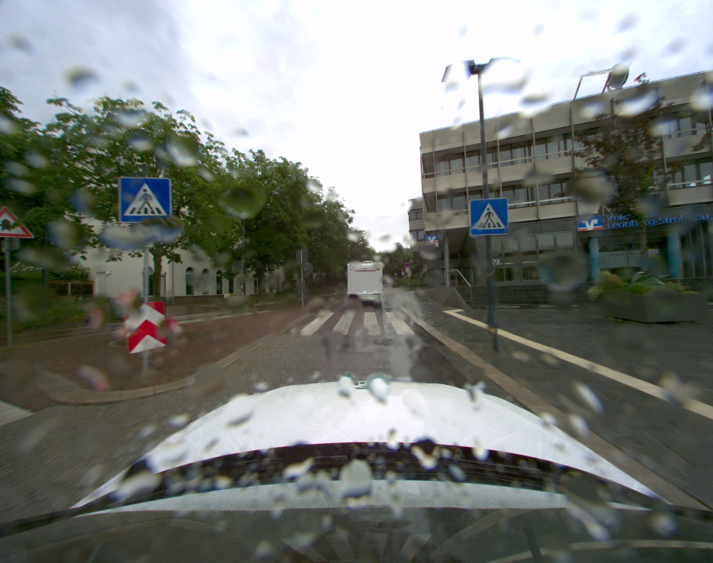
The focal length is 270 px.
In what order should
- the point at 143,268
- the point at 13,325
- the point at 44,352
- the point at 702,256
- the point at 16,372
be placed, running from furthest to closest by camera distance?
the point at 143,268
the point at 702,256
the point at 13,325
the point at 44,352
the point at 16,372

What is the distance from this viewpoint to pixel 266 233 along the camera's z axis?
2000 cm

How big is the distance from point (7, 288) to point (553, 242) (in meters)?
34.4

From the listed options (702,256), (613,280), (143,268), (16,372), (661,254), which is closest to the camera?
(16,372)

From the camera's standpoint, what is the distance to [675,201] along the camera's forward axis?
18.1m

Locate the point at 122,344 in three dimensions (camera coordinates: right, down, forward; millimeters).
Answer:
(-6027, 1597, 6729)

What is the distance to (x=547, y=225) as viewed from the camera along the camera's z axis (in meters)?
16.9

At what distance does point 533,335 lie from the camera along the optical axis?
20.5ft

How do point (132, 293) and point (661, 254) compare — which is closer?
point (661, 254)

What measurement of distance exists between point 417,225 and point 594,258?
1148 inches

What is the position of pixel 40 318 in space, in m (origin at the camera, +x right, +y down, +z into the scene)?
(-12.43, 1.47, 10.33)

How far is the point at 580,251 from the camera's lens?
53.9 ft

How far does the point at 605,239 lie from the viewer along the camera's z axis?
16.5 metres

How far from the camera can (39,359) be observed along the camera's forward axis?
18.4ft

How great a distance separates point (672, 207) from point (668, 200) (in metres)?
0.69

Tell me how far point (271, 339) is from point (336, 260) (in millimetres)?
27266

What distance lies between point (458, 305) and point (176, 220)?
10944mm

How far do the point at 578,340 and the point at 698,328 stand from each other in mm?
4127

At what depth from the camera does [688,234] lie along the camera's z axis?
50.3 feet

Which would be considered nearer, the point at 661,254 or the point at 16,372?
the point at 16,372

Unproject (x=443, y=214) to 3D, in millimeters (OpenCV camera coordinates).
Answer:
(1752, -1372, 5700)

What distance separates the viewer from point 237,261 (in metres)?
18.0
